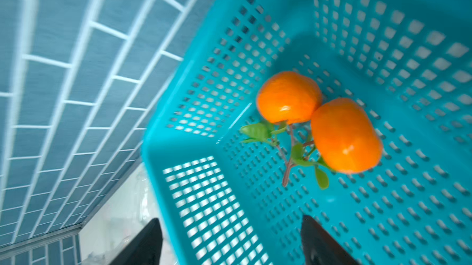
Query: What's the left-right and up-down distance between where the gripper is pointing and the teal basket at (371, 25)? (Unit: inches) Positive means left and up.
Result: [-4, 4]
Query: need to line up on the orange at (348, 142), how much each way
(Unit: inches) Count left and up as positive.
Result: [-3, 1]
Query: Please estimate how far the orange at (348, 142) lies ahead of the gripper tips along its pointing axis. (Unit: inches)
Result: 2
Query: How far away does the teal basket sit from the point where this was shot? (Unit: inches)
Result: 5
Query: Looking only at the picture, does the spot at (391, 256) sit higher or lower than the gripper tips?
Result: lower
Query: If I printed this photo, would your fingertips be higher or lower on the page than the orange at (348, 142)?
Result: lower
